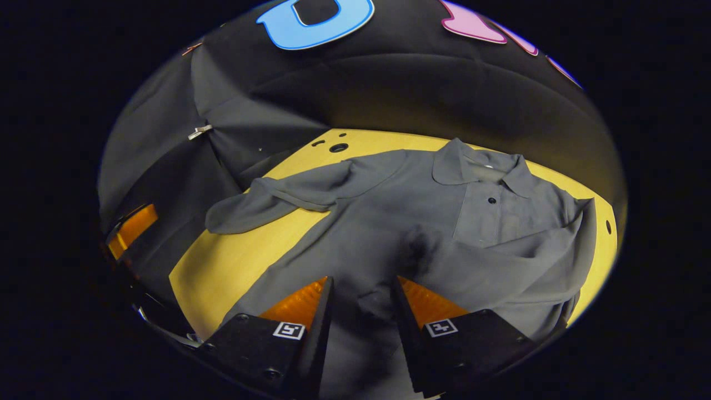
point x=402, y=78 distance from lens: 10.6 in
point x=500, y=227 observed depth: 7.7 in
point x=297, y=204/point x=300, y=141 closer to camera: point x=297, y=204
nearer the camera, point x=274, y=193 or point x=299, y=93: point x=274, y=193
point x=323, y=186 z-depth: 12.0 in
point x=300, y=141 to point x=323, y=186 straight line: 16.4 in
